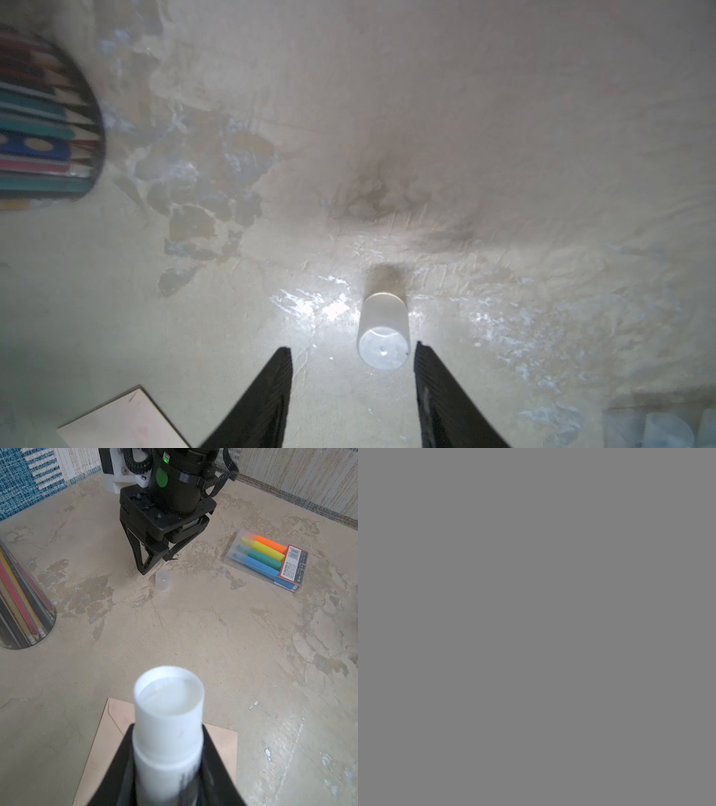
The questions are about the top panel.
* **camera-to-small translucent cap at column 383, row 333 distance:** 11 cm.
